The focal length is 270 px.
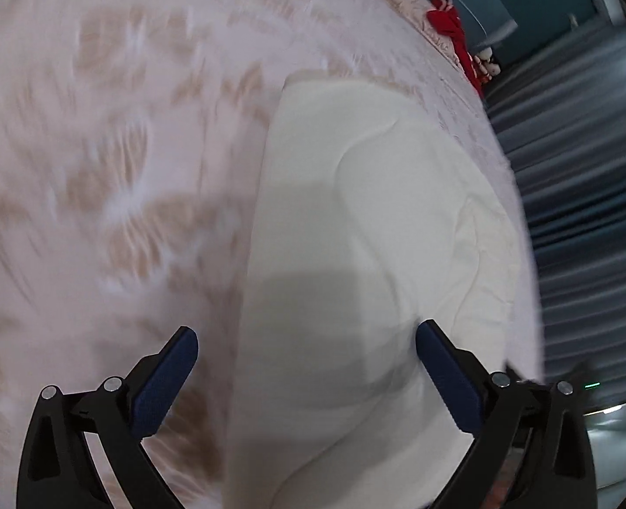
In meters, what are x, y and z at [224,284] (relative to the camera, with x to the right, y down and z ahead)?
(-0.047, 0.016, 0.136)

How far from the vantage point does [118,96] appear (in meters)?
0.12

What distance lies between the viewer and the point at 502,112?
4.466 feet

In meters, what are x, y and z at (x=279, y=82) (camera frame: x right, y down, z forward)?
(-0.029, -0.151, 0.201)

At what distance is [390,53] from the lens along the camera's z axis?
0.41 metres

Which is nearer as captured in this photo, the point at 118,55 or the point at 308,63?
the point at 118,55

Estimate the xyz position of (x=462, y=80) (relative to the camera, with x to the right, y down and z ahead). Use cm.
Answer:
(74.0, -84.0, 95.8)

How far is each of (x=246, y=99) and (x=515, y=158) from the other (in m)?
1.81

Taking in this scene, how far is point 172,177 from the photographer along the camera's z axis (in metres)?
0.13

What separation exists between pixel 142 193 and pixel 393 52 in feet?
1.84

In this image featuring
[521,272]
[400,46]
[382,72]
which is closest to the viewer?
[382,72]

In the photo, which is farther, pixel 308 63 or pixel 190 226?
pixel 308 63

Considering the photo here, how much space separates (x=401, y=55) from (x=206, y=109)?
52.6cm

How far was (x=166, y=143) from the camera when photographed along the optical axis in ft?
0.43

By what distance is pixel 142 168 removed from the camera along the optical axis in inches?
4.78

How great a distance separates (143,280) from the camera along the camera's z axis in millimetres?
111

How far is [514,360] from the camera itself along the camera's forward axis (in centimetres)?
41.8

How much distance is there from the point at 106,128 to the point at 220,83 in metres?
0.09

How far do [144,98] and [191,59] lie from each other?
61 mm

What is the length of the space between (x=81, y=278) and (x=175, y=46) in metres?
0.19

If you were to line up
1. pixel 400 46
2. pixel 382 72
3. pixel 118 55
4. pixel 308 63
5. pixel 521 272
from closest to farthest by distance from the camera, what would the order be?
1. pixel 118 55
2. pixel 308 63
3. pixel 382 72
4. pixel 400 46
5. pixel 521 272

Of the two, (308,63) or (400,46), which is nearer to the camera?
(308,63)

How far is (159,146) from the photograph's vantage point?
0.425ft
